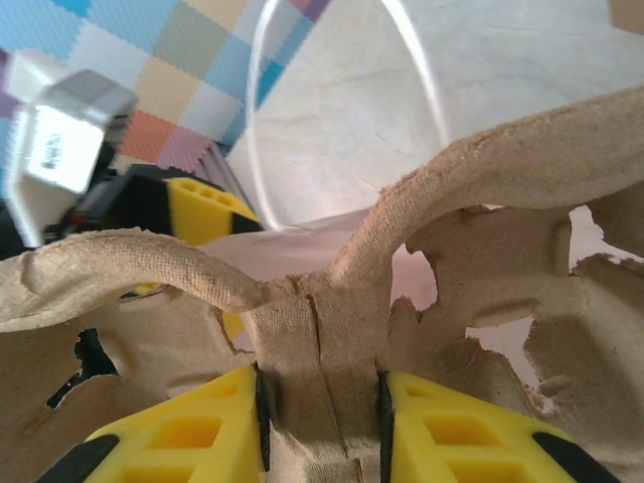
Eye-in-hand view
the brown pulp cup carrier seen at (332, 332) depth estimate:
0.083 m
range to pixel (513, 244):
0.103 m
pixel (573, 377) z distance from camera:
0.116 m
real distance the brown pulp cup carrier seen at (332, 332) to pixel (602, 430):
0.090 m
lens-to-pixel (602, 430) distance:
0.112 m
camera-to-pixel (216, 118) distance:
0.694 m
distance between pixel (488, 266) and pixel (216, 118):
0.668 m
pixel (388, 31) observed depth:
0.491 m
